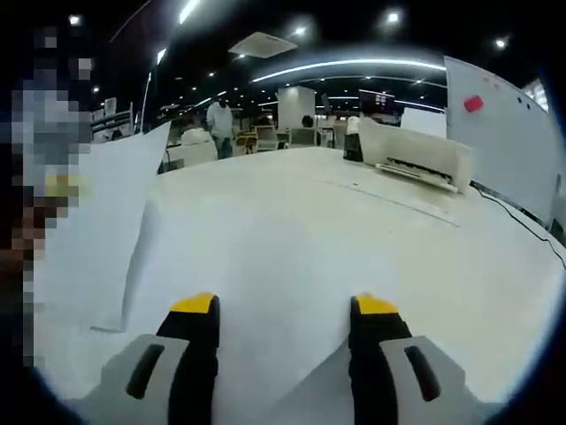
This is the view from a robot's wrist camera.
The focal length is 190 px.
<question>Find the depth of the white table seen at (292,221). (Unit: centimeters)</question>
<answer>23.0</answer>
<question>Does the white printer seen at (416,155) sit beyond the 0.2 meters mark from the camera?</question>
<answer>Yes</answer>
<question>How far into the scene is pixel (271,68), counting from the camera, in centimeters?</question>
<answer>333.0</answer>
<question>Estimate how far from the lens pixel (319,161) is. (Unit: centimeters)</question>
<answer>60.0</answer>
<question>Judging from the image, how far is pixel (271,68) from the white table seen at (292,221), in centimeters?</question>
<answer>461.0</answer>
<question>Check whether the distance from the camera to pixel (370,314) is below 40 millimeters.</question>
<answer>No</answer>
